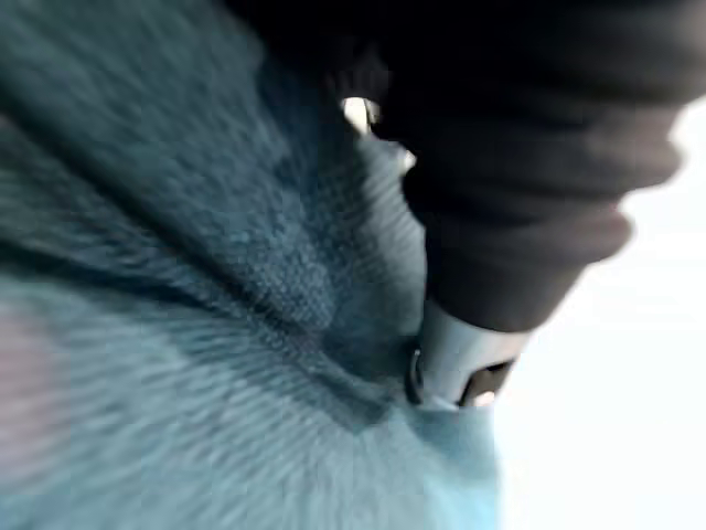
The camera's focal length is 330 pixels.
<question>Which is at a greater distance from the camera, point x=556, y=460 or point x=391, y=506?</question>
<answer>point x=556, y=460</answer>
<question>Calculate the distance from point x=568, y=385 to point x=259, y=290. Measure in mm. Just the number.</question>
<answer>688</answer>
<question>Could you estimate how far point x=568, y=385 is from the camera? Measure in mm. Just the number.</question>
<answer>607</answer>
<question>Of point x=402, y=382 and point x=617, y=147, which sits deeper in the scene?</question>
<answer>point x=402, y=382</answer>
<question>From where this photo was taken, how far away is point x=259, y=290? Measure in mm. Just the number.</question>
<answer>87</answer>
